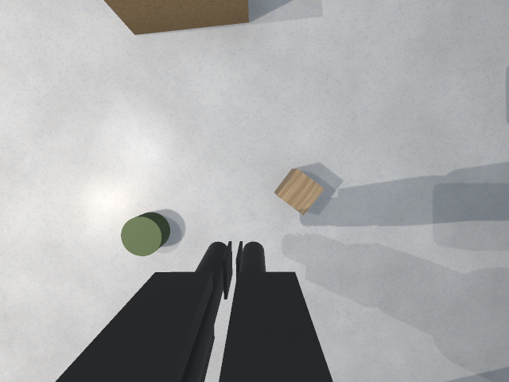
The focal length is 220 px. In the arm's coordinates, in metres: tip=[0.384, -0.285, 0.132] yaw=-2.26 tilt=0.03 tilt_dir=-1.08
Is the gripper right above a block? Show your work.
Block: pixel (298, 190)
Where the gripper would land: (242, 224)
Offset right in the picture ≈ 0.049 m
Offset up in the picture ≈ 0.036 m
Picture right, in the arm's axes = (cos(yaw), sin(yaw)) = (cos(-2.26), sin(-2.26)) = (-0.636, -0.772)
Picture up, in the arm's axes = (-sin(yaw), cos(yaw)) = (0.772, -0.636)
Move = offset right · picture right + offset up · picture up = 0.049 · (-0.636, -0.772) + 0.036 · (0.772, -0.636) = (-0.003, -0.061) m
New position = tip + move = (0.384, -0.285) + (-0.003, -0.061) = (0.381, -0.346) m
Distance to move = √((-0.003)² + (-0.061)²) = 0.061 m
Lined up (within 0.02 m)? 0.061 ≥ 0.02, so no
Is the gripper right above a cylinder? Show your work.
Cylinder: pixel (145, 233)
Where the gripper would land: (242, 224)
Offset right in the picture ≈ -0.086 m
Offset up in the picture ≈ -0.001 m
Picture right, in the arm's axes = (cos(yaw), sin(yaw)) = (cos(-2.26), sin(-2.26)) = (-0.636, -0.772)
Picture up, in the arm's axes = (-sin(yaw), cos(yaw)) = (0.772, -0.636)
Move = offset right · picture right + offset up · picture up = -0.086 · (-0.636, -0.772) + (-0.001) · (0.772, -0.636) = (0.054, 0.067) m
New position = tip + move = (0.384, -0.285) + (0.054, 0.067) = (0.438, -0.218) m
Distance to move = √(0.054² + 0.067²) = 0.086 m
Lined up (within 0.02 m)? 0.086 ≥ 0.02, so no
